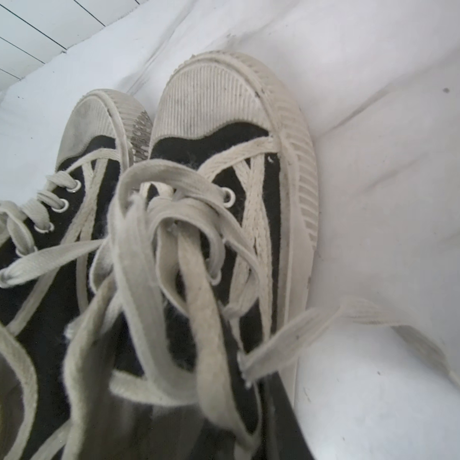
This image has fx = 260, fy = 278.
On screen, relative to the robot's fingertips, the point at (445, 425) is lower.
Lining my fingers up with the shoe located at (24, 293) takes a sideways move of 4.3 inches left.
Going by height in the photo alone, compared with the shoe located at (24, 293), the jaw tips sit lower.
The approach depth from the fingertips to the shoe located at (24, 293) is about 1.3 inches.
